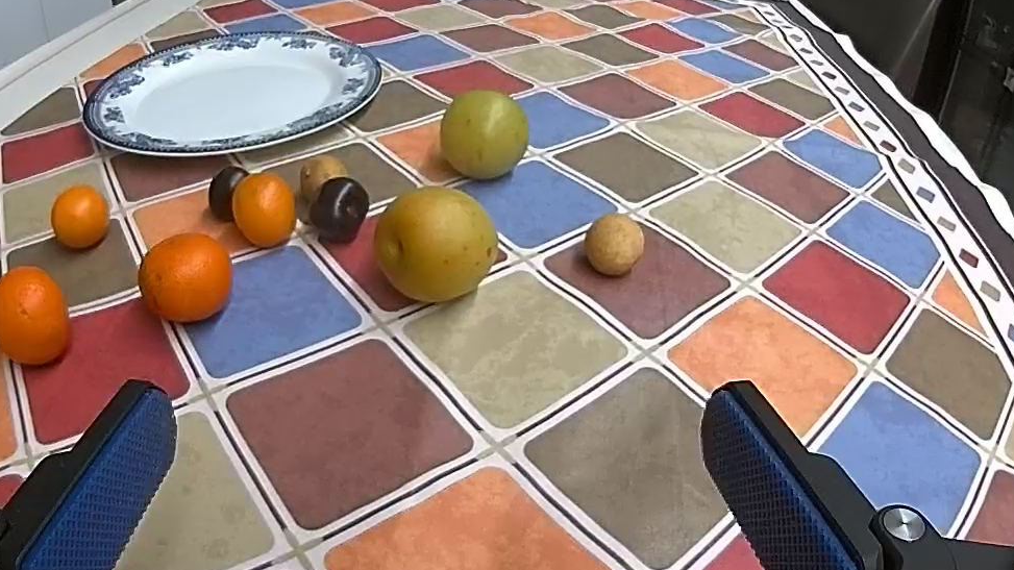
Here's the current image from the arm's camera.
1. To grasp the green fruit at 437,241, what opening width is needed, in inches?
2 in
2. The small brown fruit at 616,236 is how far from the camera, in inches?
11 in
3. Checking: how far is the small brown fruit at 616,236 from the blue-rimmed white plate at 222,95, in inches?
12 in
